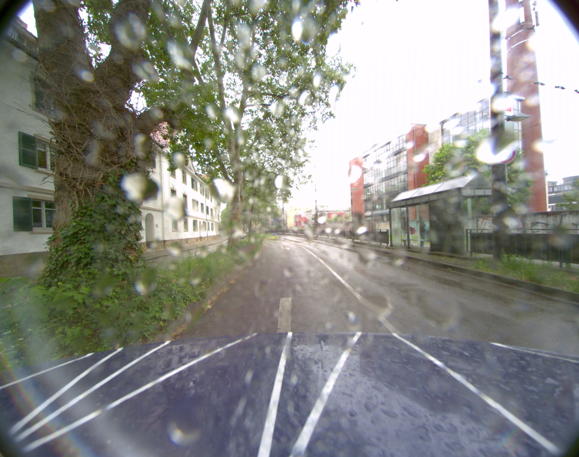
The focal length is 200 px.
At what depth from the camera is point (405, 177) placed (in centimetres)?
3744

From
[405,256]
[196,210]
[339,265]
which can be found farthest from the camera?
[196,210]

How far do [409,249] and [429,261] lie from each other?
221 cm

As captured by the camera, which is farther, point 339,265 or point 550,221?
point 550,221

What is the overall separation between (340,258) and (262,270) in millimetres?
4445

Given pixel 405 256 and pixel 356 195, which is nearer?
pixel 405 256

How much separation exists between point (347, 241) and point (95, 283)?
17.0 meters

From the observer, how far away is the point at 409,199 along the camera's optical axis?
1056 centimetres

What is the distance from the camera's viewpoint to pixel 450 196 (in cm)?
799

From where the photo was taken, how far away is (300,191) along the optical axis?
19.4 m

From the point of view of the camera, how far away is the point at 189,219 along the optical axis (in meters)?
26.6

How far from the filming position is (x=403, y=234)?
11518mm

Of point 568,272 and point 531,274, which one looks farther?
point 568,272

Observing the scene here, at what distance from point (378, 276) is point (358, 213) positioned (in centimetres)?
4431

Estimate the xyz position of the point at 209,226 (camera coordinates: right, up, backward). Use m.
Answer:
(-14.89, 0.80, -37.16)

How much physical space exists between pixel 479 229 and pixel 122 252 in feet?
35.5

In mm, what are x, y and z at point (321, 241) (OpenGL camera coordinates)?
(3598, -1240, -23687)

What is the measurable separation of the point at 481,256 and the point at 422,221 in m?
4.01

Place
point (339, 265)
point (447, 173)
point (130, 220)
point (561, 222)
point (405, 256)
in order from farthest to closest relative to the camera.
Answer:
point (447, 173) > point (561, 222) > point (405, 256) > point (339, 265) > point (130, 220)

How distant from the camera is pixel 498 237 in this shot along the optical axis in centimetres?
1434

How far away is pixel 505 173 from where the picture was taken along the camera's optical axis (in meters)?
21.5

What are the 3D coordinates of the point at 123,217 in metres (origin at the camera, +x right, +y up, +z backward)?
(-2.69, 0.22, -3.28)

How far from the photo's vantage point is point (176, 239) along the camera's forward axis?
2233cm
